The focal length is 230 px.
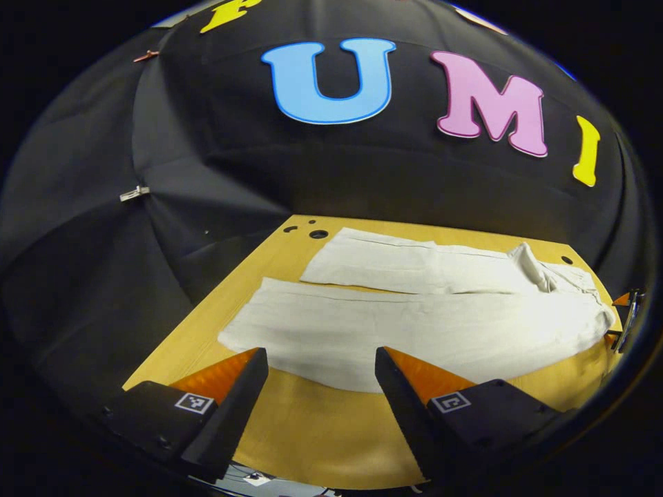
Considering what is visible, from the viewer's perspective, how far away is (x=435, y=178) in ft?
1.63

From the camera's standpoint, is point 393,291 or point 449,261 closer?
point 393,291

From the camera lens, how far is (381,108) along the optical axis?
0.40m

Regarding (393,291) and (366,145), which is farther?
(366,145)

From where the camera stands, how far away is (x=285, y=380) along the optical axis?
0.23 m

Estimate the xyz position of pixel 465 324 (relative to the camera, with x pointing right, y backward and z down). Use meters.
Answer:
(0.220, -0.294, 0.139)

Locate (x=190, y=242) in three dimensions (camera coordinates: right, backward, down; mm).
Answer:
(-475, -637, -25)

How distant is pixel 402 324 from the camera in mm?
312

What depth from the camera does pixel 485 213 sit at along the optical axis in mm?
517

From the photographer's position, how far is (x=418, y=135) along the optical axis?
0.43 metres

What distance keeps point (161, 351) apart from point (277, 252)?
14.55 inches

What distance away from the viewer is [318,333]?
305mm

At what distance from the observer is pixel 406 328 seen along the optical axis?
303 millimetres

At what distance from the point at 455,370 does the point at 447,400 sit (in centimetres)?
21.7

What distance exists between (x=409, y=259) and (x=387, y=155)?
291 millimetres

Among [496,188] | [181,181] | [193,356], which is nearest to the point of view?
[193,356]

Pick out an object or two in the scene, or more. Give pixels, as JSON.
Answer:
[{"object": "small clip", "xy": [135, 195]}]

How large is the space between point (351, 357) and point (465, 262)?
0.37 m
